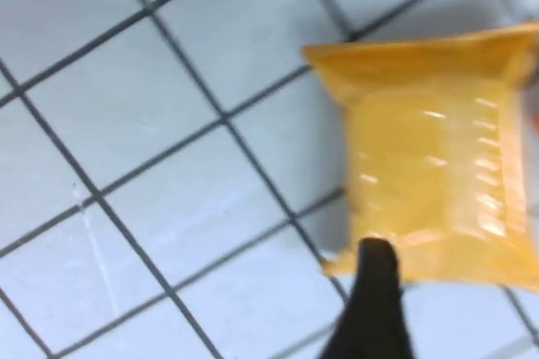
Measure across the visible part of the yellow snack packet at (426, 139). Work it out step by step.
True size ≈ 7.2 cm
Opposite edges: (426, 39), (426, 279)
Apparent size = 279 - 39 = 240 px
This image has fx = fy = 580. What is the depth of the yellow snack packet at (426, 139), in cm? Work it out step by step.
Depth = focal length × true size / apparent size = 580 × 7.2 / 240 = 17.4 cm
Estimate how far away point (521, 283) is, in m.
0.18
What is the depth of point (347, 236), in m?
0.20
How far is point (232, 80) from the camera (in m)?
0.19
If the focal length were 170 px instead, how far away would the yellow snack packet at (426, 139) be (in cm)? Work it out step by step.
Depth = focal length × true size / apparent size = 170 × 7.2 / 240 = 5.1 cm
